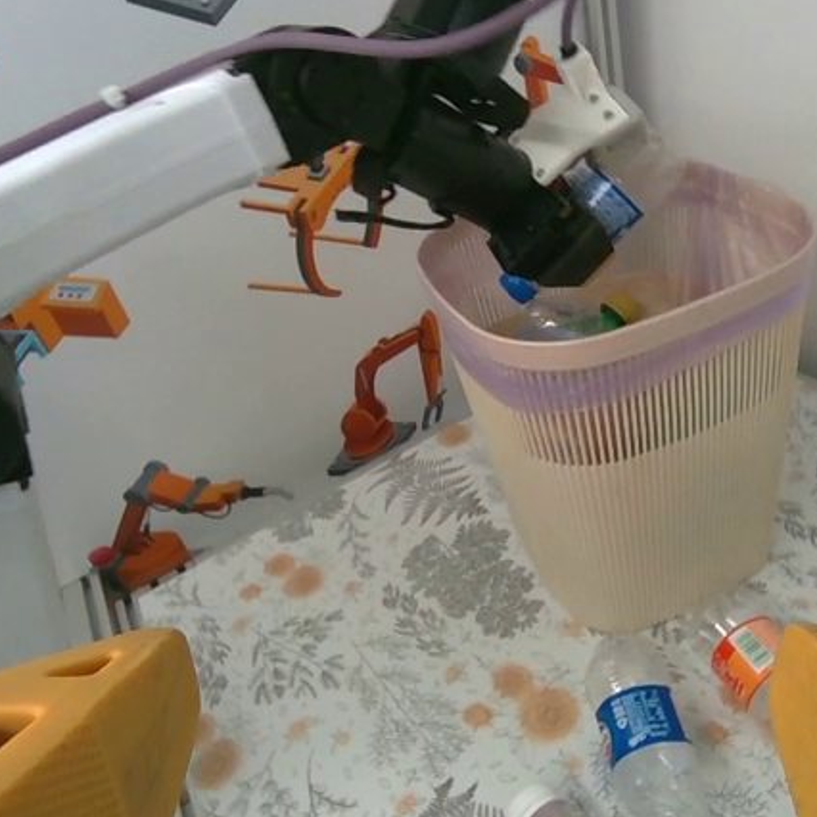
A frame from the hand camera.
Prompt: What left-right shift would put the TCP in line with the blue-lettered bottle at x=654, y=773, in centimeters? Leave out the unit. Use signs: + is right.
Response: 11.0

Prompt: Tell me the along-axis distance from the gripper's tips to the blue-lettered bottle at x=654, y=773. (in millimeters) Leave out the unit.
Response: 248

